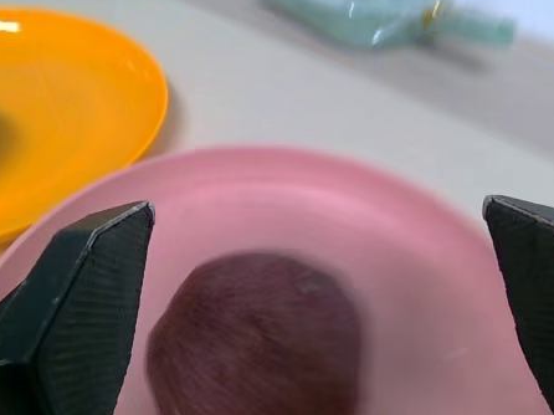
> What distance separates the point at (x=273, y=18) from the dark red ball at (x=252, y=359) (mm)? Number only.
323
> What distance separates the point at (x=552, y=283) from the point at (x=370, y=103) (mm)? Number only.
251
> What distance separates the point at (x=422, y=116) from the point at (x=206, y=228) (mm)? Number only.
177
